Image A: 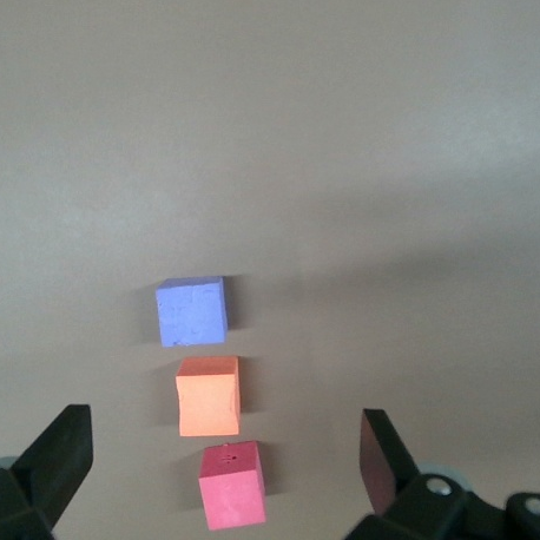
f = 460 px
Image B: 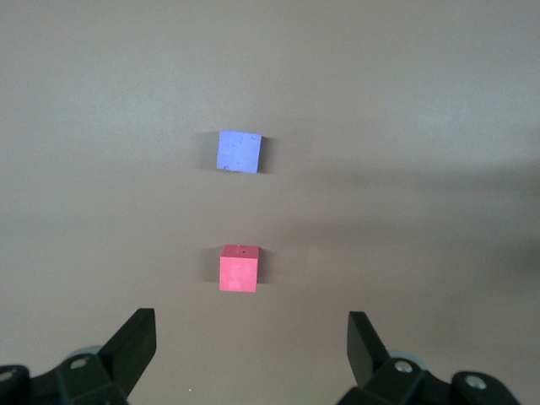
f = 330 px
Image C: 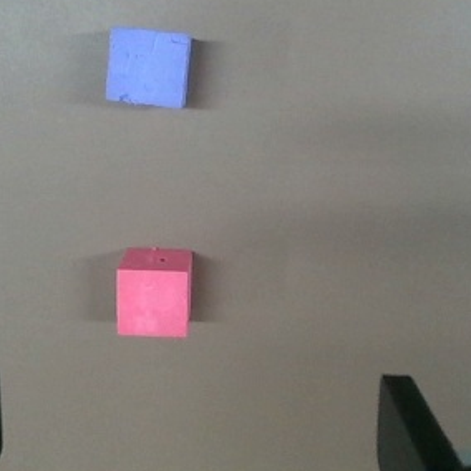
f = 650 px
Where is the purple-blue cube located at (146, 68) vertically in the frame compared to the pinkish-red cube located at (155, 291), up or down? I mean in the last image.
up
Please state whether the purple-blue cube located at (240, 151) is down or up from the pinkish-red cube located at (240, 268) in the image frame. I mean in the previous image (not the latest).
up
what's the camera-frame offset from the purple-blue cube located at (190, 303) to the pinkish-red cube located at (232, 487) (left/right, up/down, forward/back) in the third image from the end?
right by 40mm, down by 190mm, forward by 23mm
